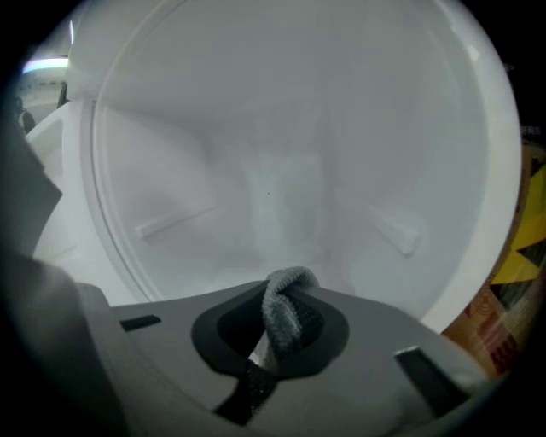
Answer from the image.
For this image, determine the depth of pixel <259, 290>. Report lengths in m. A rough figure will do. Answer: About 0.08 meters from the camera.
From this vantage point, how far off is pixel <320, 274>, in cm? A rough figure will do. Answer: Around 19 centimeters.
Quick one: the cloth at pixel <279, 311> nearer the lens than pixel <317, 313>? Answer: No.
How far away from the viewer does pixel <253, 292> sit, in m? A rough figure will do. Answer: About 0.08 meters from the camera.
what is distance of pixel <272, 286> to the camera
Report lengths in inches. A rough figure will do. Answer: That's 3 inches.
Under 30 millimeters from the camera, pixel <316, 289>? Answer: No.
